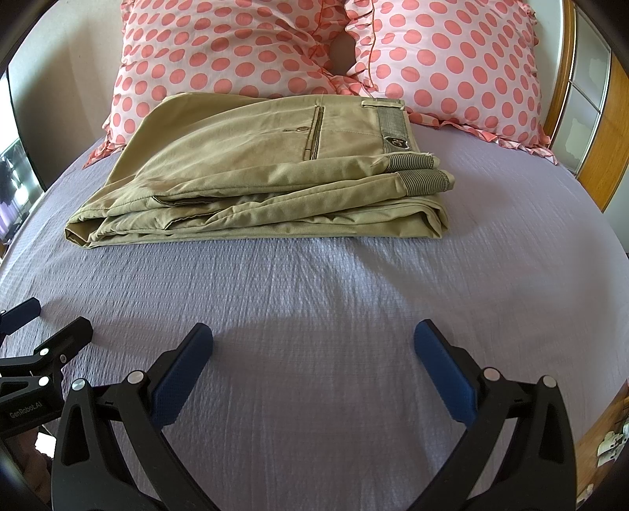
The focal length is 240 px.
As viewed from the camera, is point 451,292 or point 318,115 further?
point 318,115

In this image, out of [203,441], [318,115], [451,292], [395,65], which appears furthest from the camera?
[395,65]

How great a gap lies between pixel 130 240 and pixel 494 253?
0.909 feet

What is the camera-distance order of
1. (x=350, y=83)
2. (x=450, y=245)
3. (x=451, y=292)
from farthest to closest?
1. (x=350, y=83)
2. (x=450, y=245)
3. (x=451, y=292)

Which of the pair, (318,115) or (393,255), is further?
(318,115)

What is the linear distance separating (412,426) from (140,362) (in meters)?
0.141

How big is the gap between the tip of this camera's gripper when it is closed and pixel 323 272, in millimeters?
28

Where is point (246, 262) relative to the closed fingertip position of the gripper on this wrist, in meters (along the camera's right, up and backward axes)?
(-0.041, 0.033, -0.011)

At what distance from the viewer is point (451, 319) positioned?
0.375ft

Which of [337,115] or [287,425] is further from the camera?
[337,115]

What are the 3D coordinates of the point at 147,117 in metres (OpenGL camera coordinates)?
(-0.203, 0.168, -0.207)

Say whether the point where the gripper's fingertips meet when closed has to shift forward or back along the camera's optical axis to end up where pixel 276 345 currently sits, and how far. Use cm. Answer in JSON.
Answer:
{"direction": "back", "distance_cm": 2.0}

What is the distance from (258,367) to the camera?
0.102 meters

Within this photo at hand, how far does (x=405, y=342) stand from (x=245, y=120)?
257 millimetres

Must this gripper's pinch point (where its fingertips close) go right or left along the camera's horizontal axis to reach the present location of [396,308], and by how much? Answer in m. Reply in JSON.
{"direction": "right", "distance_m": 0.042}

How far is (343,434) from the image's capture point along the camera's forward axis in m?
0.082

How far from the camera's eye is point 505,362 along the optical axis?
9.4cm

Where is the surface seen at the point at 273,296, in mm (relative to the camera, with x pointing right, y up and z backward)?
(-21, -22, -126)

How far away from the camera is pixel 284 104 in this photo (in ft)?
0.817

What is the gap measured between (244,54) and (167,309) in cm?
37.6

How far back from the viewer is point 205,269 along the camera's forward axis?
138mm

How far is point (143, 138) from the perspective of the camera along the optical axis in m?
0.210

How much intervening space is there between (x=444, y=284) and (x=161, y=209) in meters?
0.184

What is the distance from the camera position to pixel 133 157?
20.6 cm

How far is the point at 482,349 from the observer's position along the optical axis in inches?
3.99

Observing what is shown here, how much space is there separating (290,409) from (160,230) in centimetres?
13.3

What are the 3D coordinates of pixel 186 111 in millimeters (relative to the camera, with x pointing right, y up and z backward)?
(-161, 182, -234)
